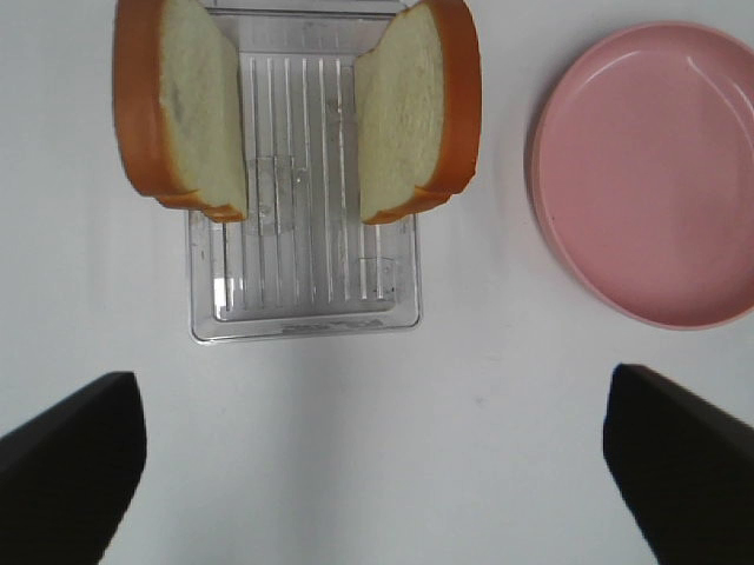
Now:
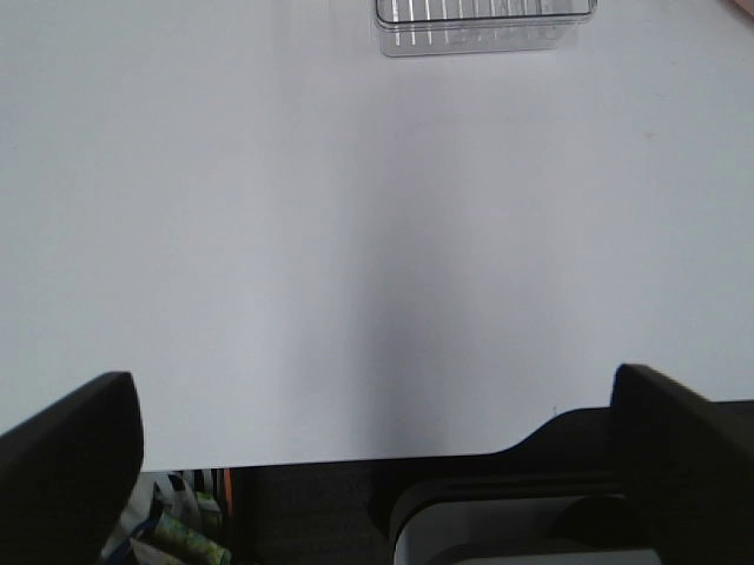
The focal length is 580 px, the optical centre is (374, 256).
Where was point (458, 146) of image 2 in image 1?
[290, 420]
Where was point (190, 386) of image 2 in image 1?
out of view
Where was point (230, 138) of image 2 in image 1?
hidden
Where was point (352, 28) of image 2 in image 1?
[179, 293]
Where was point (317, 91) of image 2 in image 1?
[137, 365]
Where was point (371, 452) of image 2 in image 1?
out of view
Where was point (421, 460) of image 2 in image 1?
out of view
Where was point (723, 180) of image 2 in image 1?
[545, 447]
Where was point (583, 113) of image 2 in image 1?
[417, 382]
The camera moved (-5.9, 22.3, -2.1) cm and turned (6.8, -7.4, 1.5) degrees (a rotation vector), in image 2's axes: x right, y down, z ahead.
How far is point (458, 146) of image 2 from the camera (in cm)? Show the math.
Same point in image 1: (290, 420)
Lens distortion: small
Without the rotation = (290, 420) rotated by (-6.8, 7.4, -1.5) degrees = (369, 497)
Disparity in y = 497 − 146 = 351 px
Pixels from centre = 497 − 256 = 241 px
Depth = (focal length × move down − pixels from centre × move ahead) / disparity = (580 × 22.3 − 241 × (-2.1)) / 351 = (12934 − (-506.1)) / 351 = 13440.1 / 351 = 38.3 cm
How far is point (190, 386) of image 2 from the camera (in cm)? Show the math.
Same point in image 1: out of view, so can't triangulate
Depth ≈ 35.6 cm
